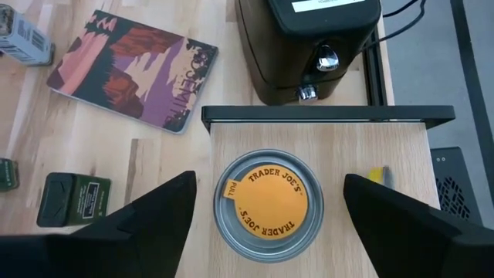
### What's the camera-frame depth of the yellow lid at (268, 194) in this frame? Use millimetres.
That's 110mm.

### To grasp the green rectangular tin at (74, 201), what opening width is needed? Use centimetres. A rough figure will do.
5cm or so.

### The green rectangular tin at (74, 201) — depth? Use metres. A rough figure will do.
It's 0.28m away.

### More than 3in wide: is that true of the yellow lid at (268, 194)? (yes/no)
No

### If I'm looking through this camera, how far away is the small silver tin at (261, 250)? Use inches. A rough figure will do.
Looks like 4in.

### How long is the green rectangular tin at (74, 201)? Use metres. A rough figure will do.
I'd guess 0.08m.

